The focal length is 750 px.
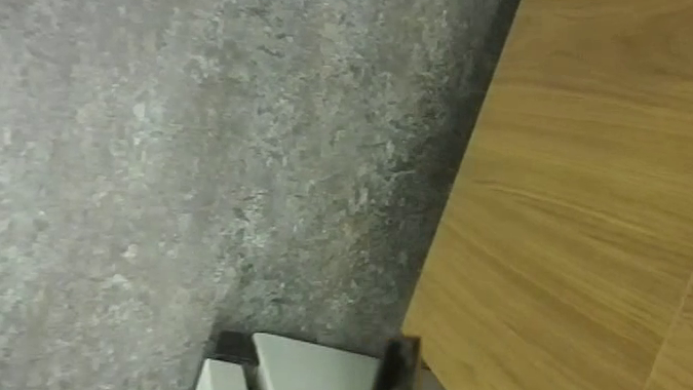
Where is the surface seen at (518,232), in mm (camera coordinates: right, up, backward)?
(148, -32, -635)

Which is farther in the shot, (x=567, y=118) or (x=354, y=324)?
(x=354, y=324)

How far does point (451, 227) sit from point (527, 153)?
146 mm

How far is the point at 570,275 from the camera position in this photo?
0.534 metres

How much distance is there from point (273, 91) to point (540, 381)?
1.606ft

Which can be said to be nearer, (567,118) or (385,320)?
(567,118)

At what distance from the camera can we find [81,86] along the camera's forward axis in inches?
33.36

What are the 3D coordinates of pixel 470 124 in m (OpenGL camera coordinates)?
(0.155, 0.088, -0.935)

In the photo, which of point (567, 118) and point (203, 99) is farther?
point (203, 99)

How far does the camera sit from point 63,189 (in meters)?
0.862

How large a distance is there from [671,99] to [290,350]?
545mm

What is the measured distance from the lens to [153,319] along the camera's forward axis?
90.3 cm

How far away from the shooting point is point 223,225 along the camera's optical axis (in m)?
0.900

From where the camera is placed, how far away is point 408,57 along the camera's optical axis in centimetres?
90.7

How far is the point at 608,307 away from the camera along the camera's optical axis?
0.477 meters

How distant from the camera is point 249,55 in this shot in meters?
0.874

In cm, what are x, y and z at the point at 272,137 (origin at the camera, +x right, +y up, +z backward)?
(-8.1, 6.5, -89.4)

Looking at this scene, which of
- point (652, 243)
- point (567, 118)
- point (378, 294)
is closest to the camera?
point (652, 243)

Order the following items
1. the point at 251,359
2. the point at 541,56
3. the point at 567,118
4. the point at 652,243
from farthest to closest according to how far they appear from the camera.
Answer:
1. the point at 251,359
2. the point at 541,56
3. the point at 567,118
4. the point at 652,243

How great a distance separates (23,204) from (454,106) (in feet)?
1.591

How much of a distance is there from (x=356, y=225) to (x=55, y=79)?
1.149 ft

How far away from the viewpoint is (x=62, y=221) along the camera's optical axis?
2.845ft

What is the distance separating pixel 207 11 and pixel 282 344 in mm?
377
